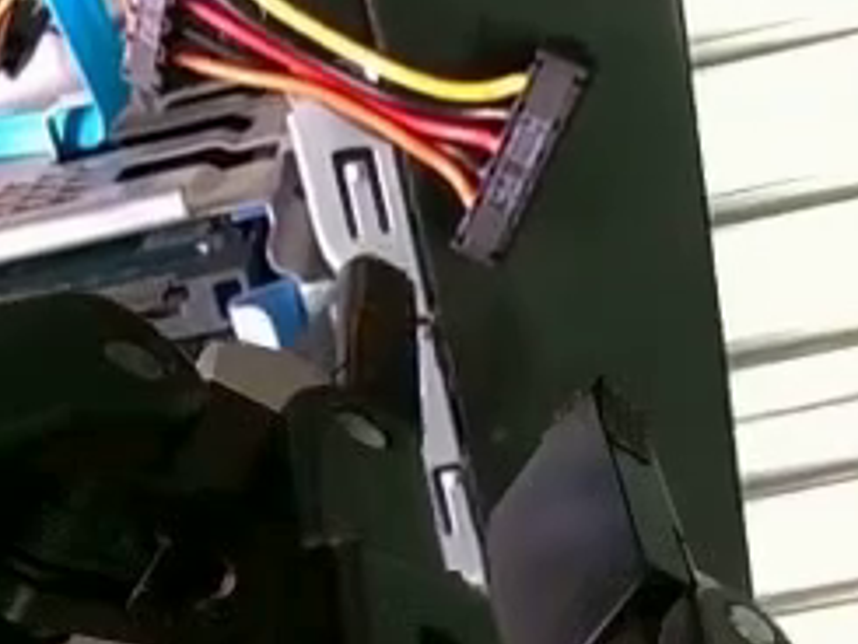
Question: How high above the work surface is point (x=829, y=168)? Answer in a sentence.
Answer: Point (x=829, y=168) is 0.0cm above the work surface.

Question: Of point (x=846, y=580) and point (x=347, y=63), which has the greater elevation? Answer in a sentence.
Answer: Of point (x=846, y=580) and point (x=347, y=63), point (x=347, y=63) is higher.

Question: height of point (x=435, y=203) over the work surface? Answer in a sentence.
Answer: Point (x=435, y=203) is 17.4cm above the work surface.

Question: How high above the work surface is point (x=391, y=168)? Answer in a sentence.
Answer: Measured up from the work surface, point (x=391, y=168) is at 16.9cm.

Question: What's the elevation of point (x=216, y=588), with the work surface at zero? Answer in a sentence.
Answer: Point (x=216, y=588) is 24.4cm above the work surface.

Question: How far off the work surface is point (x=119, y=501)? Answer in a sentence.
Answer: Point (x=119, y=501) is 24.8cm above the work surface.

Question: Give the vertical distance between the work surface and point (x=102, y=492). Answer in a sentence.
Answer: Measured up from the work surface, point (x=102, y=492) is at 24.9cm.

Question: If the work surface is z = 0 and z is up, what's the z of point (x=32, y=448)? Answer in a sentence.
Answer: Measured up from the work surface, point (x=32, y=448) is at 25.4cm.

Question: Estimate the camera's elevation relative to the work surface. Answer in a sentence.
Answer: The camera is 34.2cm above the work surface.

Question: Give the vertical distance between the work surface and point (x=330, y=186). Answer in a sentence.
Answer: Measured up from the work surface, point (x=330, y=186) is at 16.9cm.

